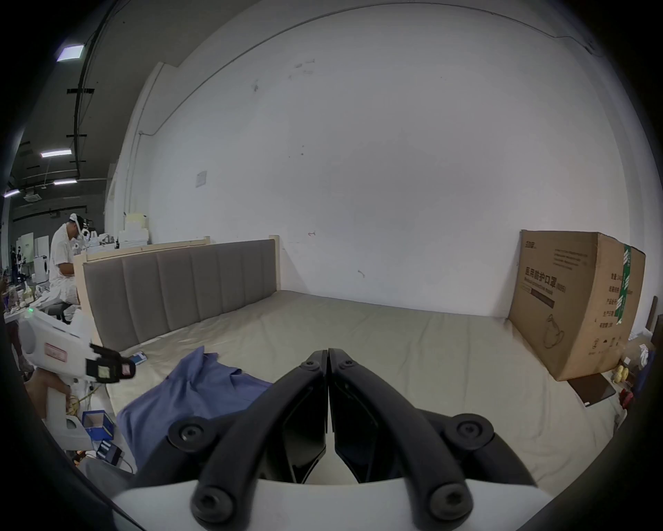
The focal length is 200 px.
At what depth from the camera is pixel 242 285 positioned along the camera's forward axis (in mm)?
1033

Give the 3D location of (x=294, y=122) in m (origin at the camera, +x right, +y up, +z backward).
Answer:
(-0.266, 1.029, -1.149)

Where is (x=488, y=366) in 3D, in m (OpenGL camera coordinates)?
(0.533, -0.339, -0.467)

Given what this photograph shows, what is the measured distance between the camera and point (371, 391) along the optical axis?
0.214 feet

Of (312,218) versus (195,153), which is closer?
(312,218)

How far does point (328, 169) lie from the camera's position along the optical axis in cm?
111.4

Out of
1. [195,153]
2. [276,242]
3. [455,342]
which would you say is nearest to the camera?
[455,342]

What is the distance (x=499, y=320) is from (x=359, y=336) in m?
0.80

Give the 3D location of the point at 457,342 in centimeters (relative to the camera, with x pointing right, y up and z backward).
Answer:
(50.1, -30.4, -64.3)

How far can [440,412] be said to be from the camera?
1.116 ft

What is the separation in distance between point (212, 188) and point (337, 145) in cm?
127.1

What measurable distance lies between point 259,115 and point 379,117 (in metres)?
1.01

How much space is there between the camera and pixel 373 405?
2.30 inches

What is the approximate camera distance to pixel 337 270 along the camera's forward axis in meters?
1.20

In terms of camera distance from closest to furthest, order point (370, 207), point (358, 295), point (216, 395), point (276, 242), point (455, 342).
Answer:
point (216, 395)
point (455, 342)
point (370, 207)
point (358, 295)
point (276, 242)

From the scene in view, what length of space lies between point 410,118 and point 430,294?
101.4 cm

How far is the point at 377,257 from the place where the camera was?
1.09 metres

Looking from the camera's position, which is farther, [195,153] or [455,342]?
[195,153]

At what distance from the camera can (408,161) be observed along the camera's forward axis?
925mm

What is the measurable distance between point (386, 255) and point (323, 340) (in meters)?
0.60

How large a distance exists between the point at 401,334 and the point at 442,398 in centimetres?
37.1

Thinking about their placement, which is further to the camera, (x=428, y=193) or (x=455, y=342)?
(x=428, y=193)

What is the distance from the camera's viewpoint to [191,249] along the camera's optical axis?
73.0 cm
